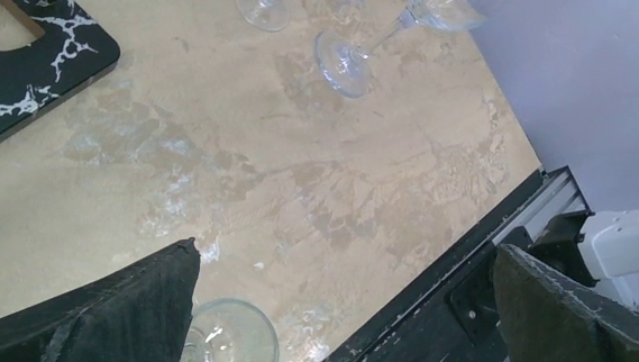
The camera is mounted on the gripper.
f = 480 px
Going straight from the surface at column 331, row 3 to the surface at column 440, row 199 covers 28.8 centimeters.
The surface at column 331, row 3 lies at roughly 61.8 centimeters from the camera.
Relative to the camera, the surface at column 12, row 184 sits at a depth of 38.1 centimeters.
